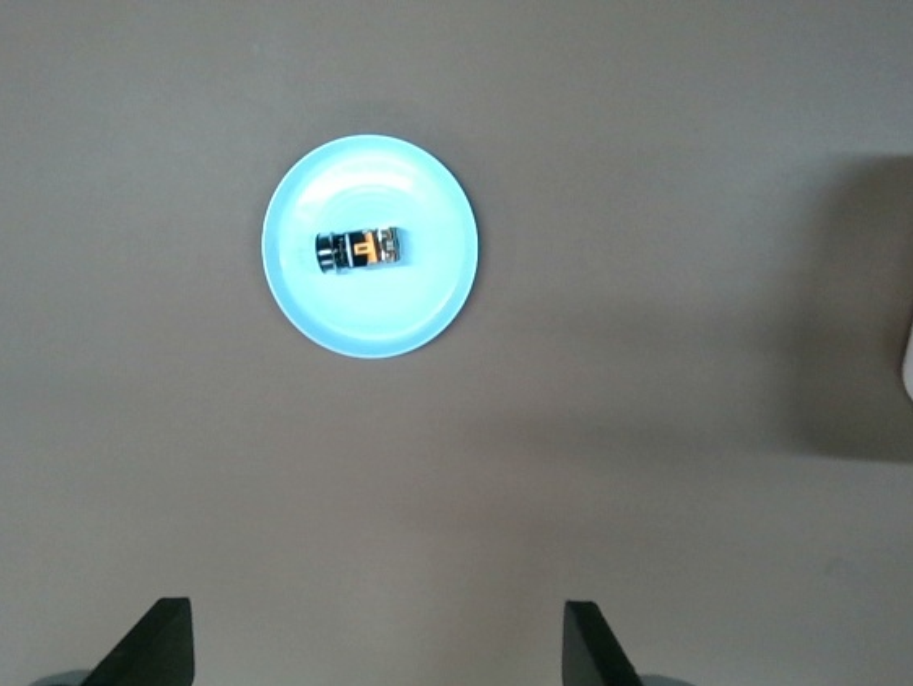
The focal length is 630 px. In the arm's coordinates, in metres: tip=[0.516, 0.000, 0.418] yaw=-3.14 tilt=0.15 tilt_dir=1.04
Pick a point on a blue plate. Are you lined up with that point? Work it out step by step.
Blue plate: pixel (359, 182)
Going straight down, the gripper lands at: (442, 364)
Gap right in the picture: about -0.068 m
Gap up in the picture: about 0.159 m
Picture right, in the arm's axes = (cos(yaw), sin(yaw)) = (cos(-3.14), sin(-3.14)) = (-1.000, -0.002)
Picture up, in the arm's axes = (-sin(yaw), cos(yaw)) = (0.002, -1.000)
Move = gap right * picture right + gap up * picture up = -0.068 * (-1.000, -0.002) + 0.159 * (0.002, -1.000) = (0.068, -0.159) m
Target = tip + move = (0.516, 0.000) + (0.068, -0.159) = (0.584, -0.159) m
Distance to move = sqrt(0.068^2 + (-0.159)^2) = 0.173 m
Lined up (within 0.02 m)? 0.173 >= 0.02, so no
